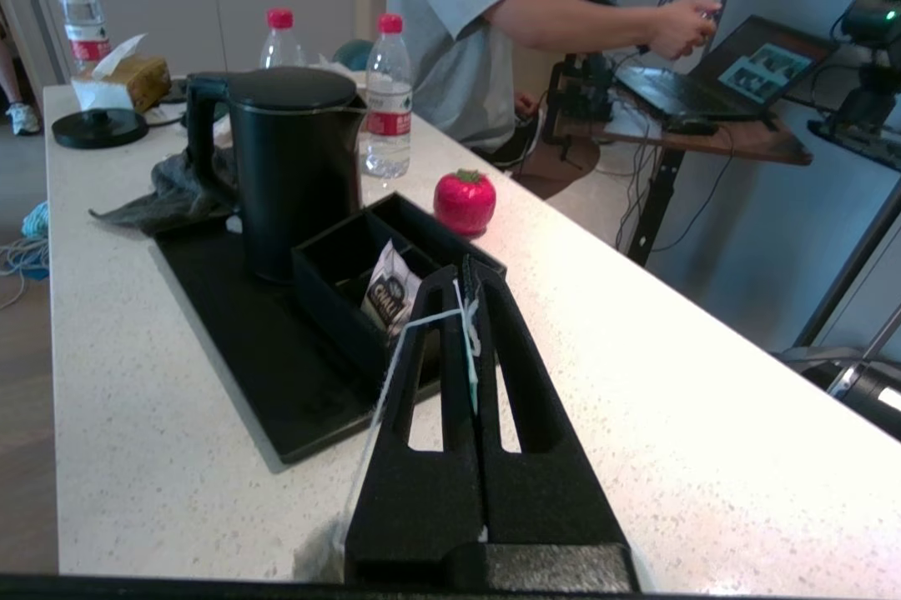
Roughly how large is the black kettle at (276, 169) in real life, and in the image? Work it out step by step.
Physical size ≈ 20.9 cm
Endpoints: (276, 68), (276, 281)
Size in the image = 281 - 68 = 213 px
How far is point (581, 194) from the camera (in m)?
1.764
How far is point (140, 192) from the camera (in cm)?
70.9
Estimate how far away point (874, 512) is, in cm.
37.9
